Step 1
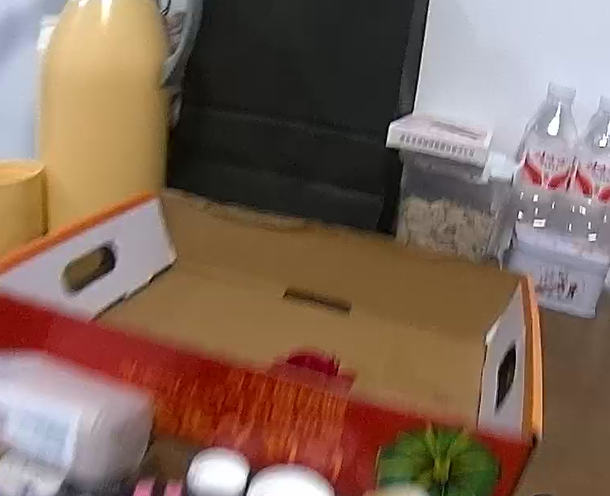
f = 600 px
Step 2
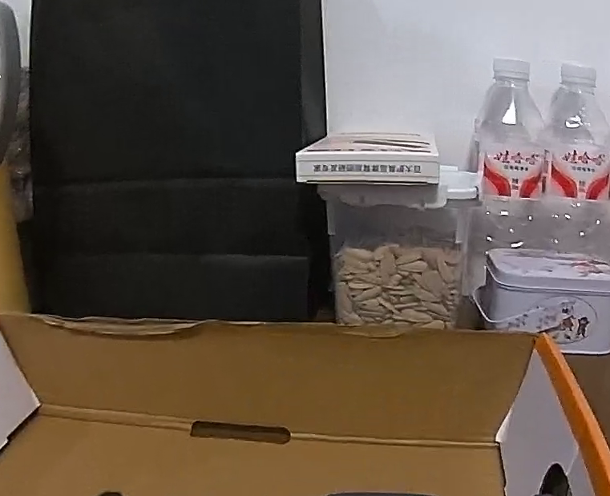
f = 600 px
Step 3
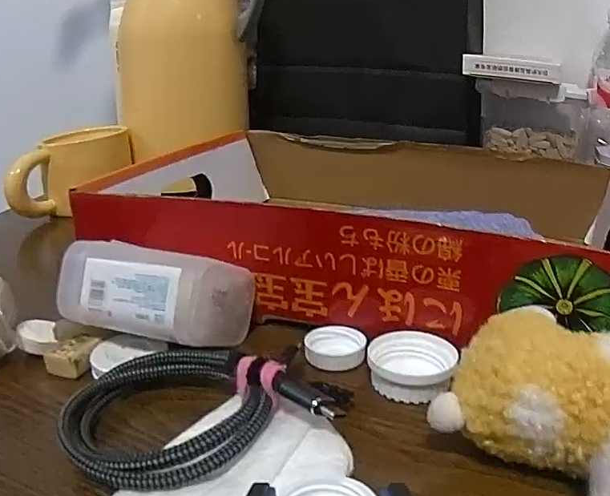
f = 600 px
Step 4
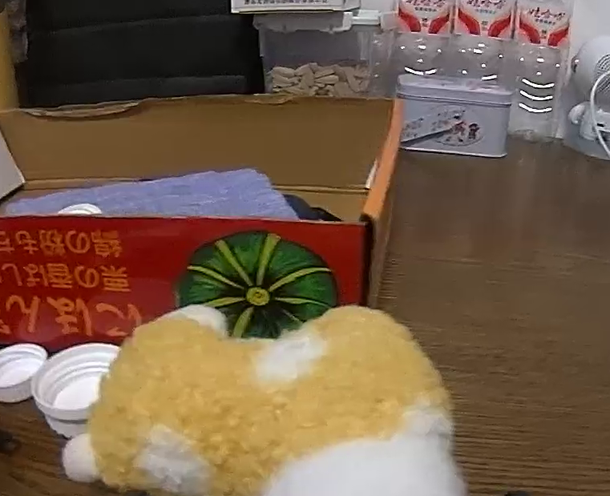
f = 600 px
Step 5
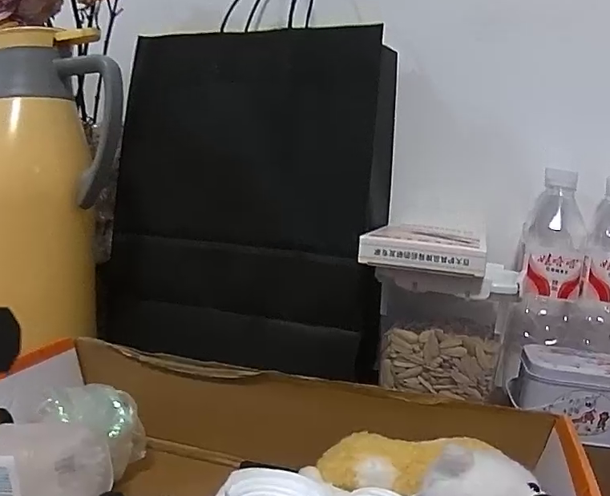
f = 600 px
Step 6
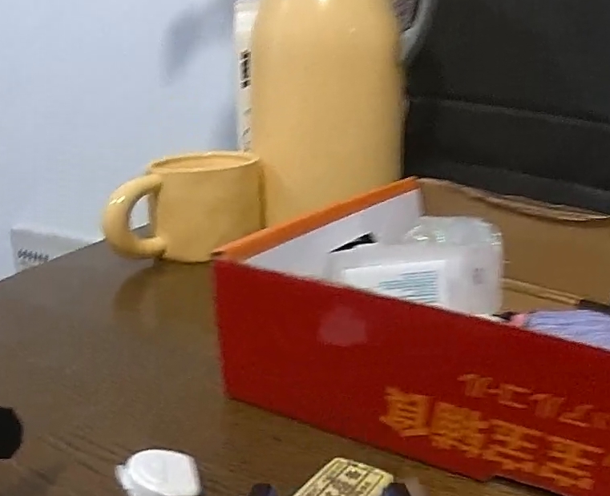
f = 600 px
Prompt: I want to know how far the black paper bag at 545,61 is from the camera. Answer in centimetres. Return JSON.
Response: {"answer_cm": 51.3}

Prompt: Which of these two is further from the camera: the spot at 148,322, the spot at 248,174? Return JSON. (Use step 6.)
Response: {"answer": "spot at 248,174"}

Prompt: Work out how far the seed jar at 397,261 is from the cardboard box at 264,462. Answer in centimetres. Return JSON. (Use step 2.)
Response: {"answer_cm": 19.5}

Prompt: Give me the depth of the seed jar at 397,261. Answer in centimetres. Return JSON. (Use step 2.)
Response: {"answer_cm": 43.9}

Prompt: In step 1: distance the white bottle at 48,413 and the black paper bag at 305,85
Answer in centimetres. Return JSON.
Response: {"answer_cm": 47.0}

